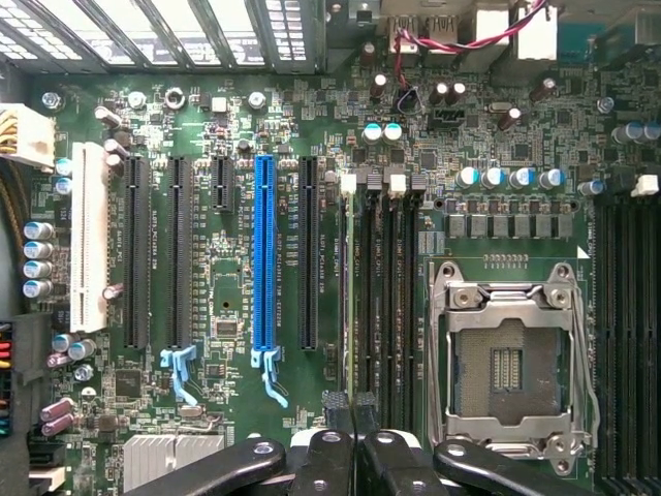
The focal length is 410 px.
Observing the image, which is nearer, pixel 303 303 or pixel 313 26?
pixel 313 26

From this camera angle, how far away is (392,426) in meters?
0.194

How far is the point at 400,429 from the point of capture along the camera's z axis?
0.638ft

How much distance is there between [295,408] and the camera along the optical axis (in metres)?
0.198

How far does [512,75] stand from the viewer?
0.189 metres

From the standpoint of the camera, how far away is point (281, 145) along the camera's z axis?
19.9cm

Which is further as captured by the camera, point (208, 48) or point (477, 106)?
point (477, 106)

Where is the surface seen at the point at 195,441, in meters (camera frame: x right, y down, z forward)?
(-0.063, 0.089, 0.191)

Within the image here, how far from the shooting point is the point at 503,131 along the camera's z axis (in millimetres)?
201

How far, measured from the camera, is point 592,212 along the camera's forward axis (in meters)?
0.200

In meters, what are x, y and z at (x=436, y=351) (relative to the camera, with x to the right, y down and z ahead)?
(0.052, 0.048, 0.196)

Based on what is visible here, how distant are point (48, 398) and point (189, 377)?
68 millimetres

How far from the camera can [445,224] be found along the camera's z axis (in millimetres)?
199

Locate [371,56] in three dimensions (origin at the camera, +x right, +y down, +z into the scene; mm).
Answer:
(20, -93, 191)

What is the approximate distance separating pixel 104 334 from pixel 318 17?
173 mm

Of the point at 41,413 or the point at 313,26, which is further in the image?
the point at 41,413

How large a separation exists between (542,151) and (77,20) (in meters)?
0.213

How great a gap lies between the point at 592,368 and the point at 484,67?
15.6cm

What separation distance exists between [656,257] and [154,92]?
0.261 metres

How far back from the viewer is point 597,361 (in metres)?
0.198

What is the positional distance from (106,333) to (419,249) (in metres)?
0.159
